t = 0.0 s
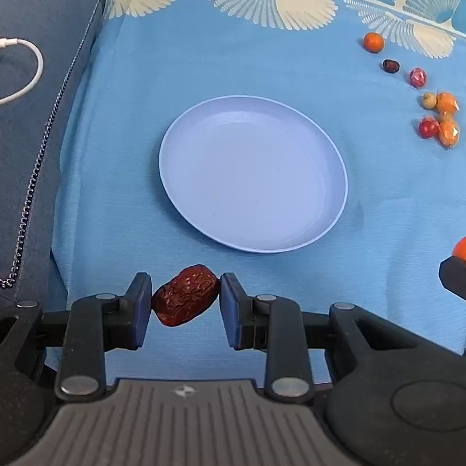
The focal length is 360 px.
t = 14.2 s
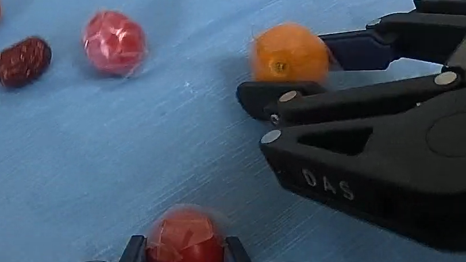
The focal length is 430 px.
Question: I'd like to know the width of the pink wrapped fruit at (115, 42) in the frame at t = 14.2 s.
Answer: Maybe 3.1 cm.

